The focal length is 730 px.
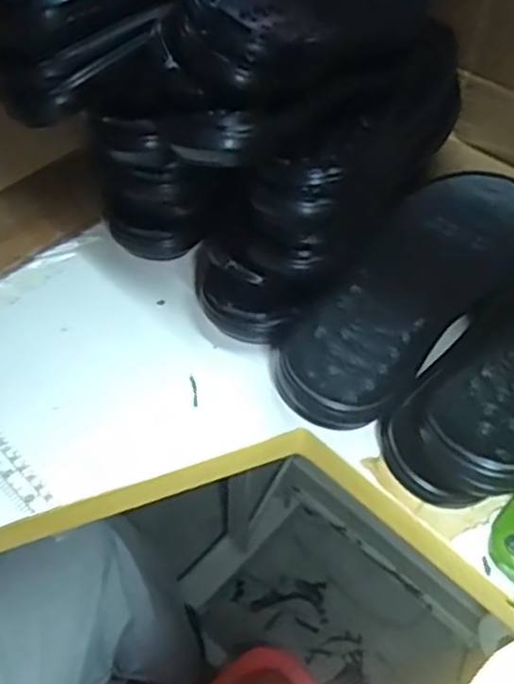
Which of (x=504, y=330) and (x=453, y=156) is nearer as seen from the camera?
(x=504, y=330)

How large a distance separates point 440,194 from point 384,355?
174mm

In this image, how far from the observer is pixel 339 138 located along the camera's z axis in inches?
20.97

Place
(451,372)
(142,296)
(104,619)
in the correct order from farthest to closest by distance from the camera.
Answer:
(104,619) → (142,296) → (451,372)

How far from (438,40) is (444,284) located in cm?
22.6

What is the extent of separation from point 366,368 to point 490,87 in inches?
13.37

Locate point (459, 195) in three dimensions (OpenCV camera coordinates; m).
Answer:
(0.170, -0.124, 0.612)

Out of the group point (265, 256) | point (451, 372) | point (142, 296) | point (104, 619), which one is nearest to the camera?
point (451, 372)

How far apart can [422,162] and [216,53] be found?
23.8cm

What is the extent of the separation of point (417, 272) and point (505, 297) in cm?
6.6

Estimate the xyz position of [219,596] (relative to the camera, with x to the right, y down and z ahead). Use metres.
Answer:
(-0.062, 0.411, 1.208)

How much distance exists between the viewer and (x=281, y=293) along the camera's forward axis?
1.778 ft

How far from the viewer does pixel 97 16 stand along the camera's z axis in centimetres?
53.5

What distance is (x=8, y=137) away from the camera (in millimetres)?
610

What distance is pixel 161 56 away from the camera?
458mm

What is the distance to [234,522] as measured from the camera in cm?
117.2

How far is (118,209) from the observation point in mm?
600

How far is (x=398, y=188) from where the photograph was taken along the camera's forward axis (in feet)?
1.95

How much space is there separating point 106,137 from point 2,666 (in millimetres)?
425

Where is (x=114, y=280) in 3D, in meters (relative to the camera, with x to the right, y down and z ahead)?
(-0.119, -0.051, 0.599)

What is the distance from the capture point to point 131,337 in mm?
602

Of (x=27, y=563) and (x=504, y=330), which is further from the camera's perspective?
(x=27, y=563)
